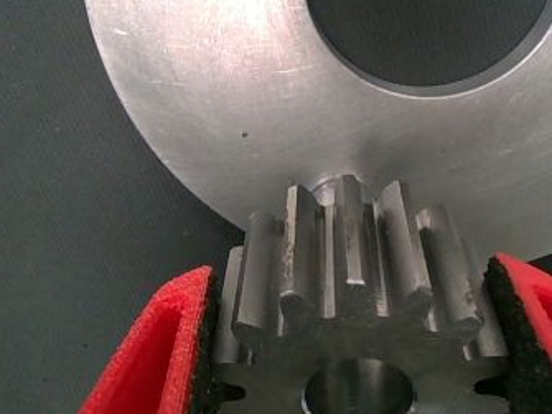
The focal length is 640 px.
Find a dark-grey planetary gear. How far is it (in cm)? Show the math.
Location: (360, 334)
Opposite edges: (216, 336), (497, 328)
Size in pixels = √((497 - 216)² + (336 - 328)²) = 281 px
Physical size ≈ 3.8 cm
Distance from the camera = focal length × physical size / size in pixels = 640 × 3.8 / 281 = 8.7 cm
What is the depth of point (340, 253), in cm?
8.4
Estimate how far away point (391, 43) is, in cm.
13.0
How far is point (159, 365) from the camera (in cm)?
8.0
